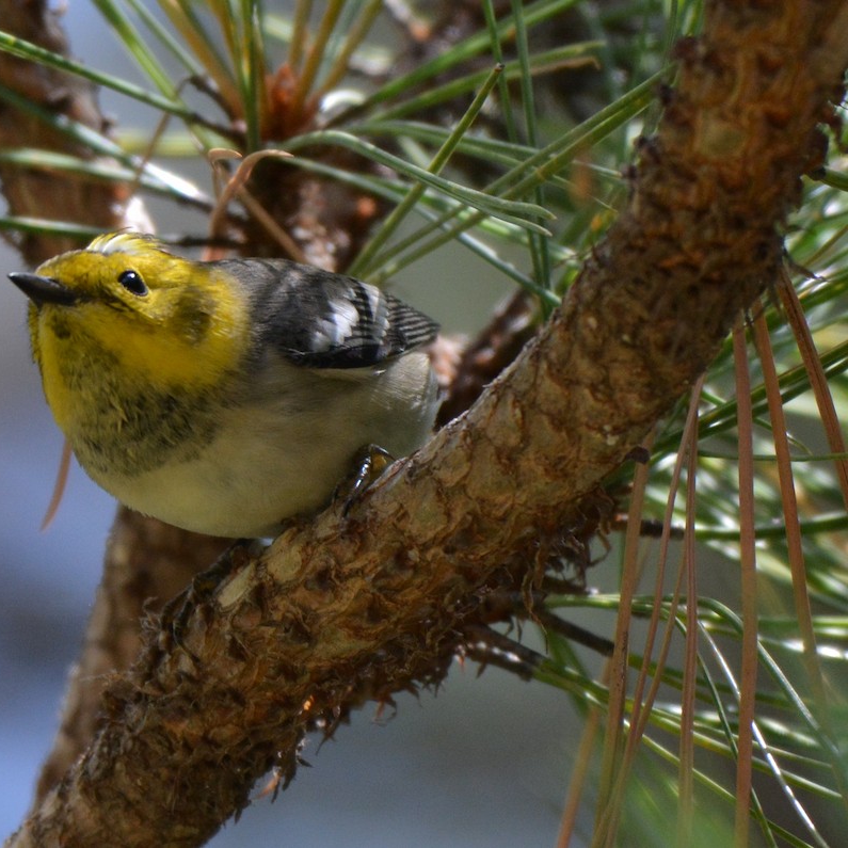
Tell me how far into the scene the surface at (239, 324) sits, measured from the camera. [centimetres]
Roughly 35.6 centimetres.
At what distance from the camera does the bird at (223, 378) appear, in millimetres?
The bird at (223, 378) sits about 341 millimetres away.
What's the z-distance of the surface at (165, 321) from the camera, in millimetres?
Its depth is about 348 millimetres.
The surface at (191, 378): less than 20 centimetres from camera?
no
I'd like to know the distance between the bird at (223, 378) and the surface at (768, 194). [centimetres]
Roughly 12.9 centimetres.
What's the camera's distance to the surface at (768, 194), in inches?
I'd say 9.1 inches.
